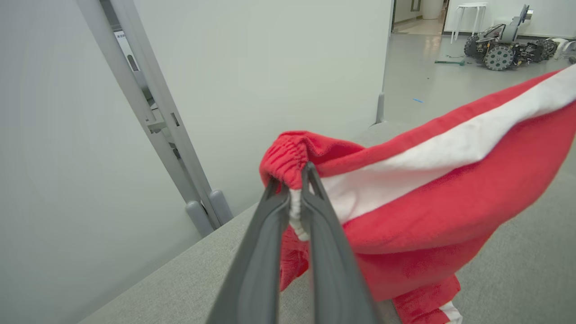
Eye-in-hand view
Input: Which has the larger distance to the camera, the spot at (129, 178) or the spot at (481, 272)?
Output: The spot at (129, 178), I'd say.
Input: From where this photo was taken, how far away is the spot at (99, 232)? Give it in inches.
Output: Looks like 20.1 inches.
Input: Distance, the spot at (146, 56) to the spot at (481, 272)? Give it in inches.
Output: Somewhere around 26.4 inches.
